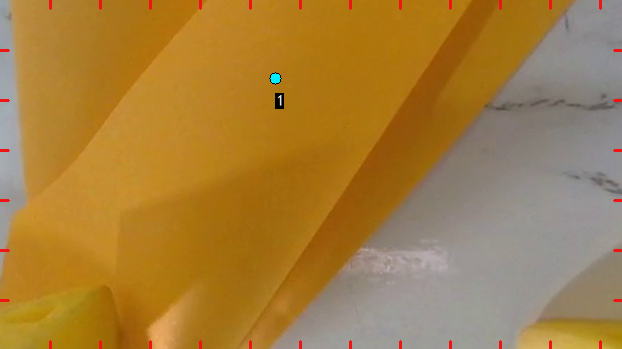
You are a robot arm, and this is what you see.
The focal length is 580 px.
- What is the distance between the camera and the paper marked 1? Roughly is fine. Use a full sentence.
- The camera's distance to the paper marked 1 comes out to 3 inches.
